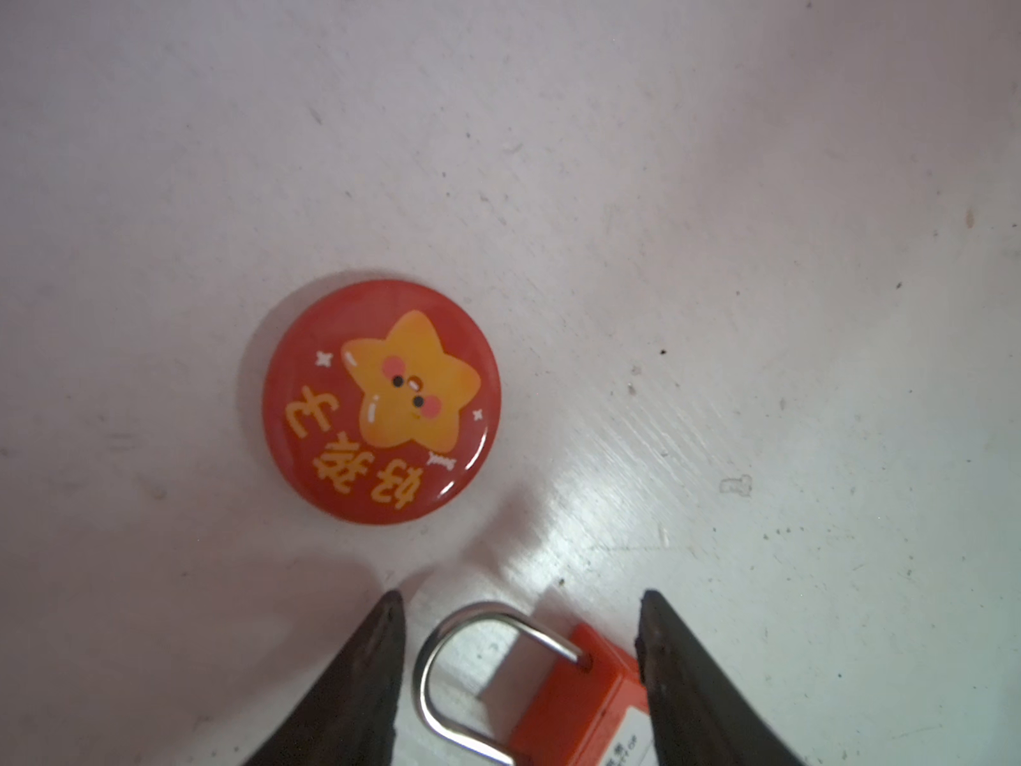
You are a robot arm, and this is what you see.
Which sideways nudge to the red padlock is the risky one with the round red star badge nearby, right or left from the camera's view? Format: JSON
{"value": "left"}
To crop this photo so the red padlock stays in but the round red star badge is cut off, which side should I trim from, right or left? Format: JSON
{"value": "left"}
